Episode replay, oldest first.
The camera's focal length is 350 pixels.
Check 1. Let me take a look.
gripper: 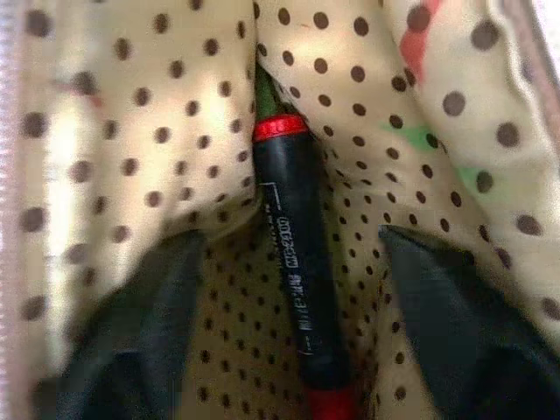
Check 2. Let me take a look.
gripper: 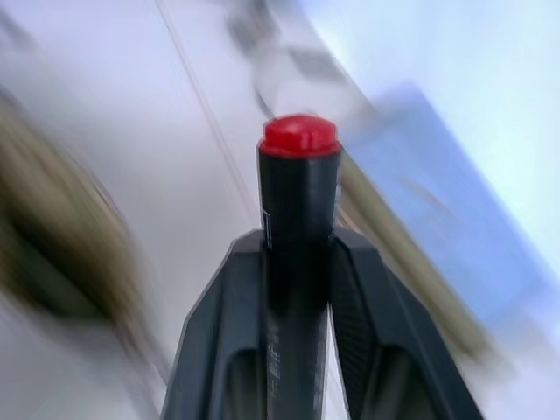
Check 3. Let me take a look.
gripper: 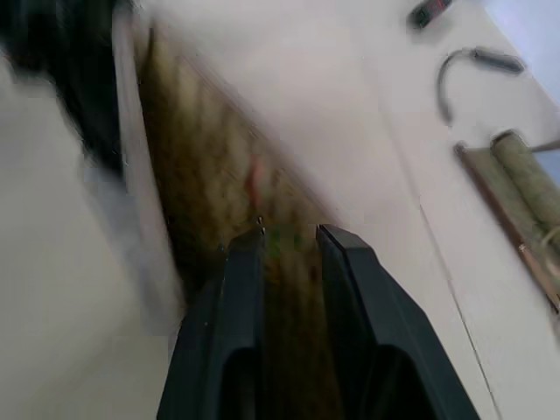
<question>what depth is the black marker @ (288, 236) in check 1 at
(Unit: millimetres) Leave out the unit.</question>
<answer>114</answer>
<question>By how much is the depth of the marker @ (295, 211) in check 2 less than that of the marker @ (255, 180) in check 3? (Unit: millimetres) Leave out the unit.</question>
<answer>45</answer>
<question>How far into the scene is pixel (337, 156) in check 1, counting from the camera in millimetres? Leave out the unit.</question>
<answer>115</answer>
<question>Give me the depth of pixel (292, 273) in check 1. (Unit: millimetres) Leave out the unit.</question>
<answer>117</answer>
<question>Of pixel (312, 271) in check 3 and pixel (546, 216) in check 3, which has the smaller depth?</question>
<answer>pixel (312, 271) in check 3</answer>
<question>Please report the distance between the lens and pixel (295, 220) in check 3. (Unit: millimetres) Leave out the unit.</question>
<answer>115</answer>
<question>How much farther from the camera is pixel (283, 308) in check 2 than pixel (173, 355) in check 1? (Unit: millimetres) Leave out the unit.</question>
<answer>20</answer>
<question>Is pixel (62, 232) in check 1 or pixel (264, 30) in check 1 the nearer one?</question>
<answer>pixel (62, 232) in check 1</answer>
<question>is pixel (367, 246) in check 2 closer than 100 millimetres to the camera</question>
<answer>yes</answer>
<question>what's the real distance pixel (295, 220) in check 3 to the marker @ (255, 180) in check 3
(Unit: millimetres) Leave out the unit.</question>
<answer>22</answer>
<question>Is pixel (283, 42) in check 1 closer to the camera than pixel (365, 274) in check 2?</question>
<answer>no</answer>
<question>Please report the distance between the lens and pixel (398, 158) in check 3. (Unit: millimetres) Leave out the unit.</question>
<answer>356</answer>
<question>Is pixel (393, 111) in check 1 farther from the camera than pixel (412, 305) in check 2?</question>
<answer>yes</answer>
